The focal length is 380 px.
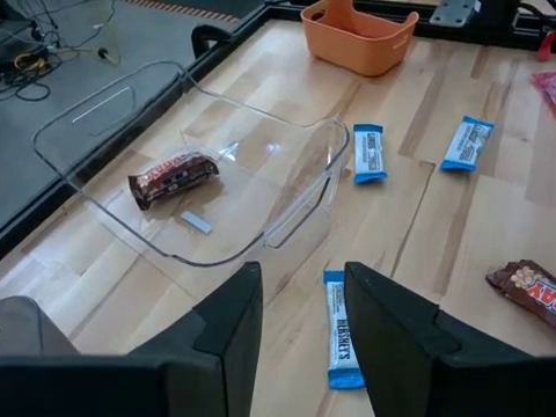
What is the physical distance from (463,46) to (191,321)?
63.1 centimetres

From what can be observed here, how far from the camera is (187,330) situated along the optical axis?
0.214 ft

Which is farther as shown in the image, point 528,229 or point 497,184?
point 497,184

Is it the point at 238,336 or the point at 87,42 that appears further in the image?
the point at 87,42

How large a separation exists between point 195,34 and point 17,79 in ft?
8.585

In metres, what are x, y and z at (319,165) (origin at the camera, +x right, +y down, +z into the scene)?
(0.046, -0.049, 0.425)

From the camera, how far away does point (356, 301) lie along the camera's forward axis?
3.67 inches

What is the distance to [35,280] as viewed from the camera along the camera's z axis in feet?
1.175

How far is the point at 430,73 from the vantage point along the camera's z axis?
1.723 ft

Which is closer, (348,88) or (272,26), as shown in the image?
(348,88)

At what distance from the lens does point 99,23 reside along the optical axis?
3.125m

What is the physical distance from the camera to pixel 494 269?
0.321m

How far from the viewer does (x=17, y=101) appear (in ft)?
7.713

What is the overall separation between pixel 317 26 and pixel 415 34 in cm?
17.3

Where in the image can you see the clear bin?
(104, 110)

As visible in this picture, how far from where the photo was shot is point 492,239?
13.40 inches

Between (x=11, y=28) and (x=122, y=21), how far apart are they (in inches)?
33.23

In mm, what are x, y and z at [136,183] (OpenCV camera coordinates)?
(-151, -26, 395)
